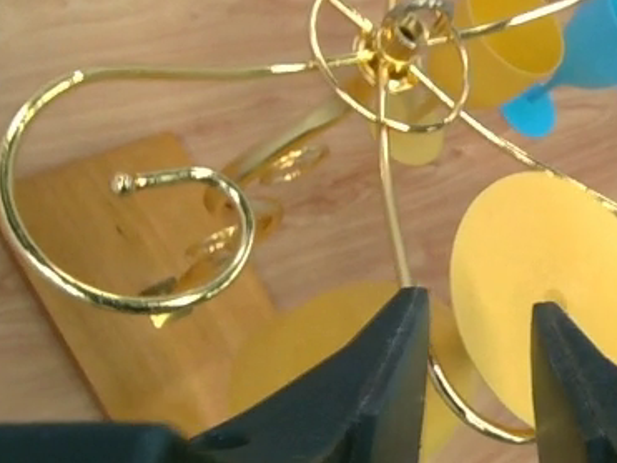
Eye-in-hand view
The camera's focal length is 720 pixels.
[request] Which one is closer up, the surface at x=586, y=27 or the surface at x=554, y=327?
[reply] The surface at x=554, y=327
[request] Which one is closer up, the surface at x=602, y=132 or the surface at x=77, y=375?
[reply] The surface at x=77, y=375
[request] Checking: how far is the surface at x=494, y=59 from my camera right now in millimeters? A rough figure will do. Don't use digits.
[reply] Four hundred seventy-five millimetres
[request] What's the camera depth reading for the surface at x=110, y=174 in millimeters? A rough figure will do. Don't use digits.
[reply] Four hundred ninety-eight millimetres
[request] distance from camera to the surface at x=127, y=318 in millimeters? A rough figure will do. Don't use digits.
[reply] Four hundred seventy-one millimetres
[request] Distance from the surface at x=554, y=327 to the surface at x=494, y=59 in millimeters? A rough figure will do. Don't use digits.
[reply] Three hundred ninety-four millimetres
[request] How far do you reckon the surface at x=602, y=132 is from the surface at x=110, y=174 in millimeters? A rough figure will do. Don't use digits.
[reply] Four hundred ninety-eight millimetres
